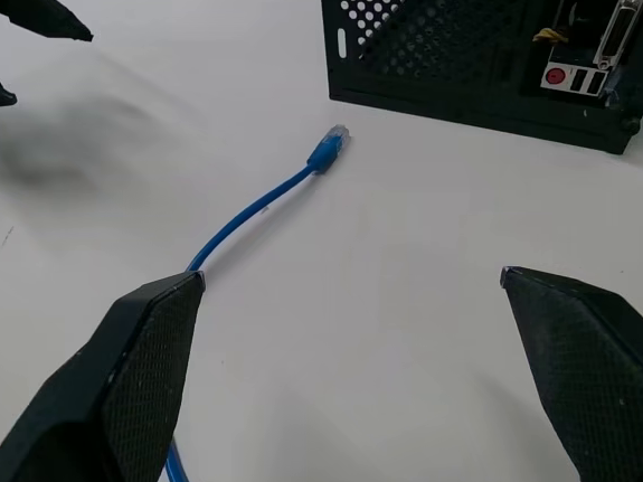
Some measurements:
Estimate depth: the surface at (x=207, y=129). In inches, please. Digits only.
12.0

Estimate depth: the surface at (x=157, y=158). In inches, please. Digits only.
11.4

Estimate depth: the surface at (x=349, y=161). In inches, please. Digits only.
10.6

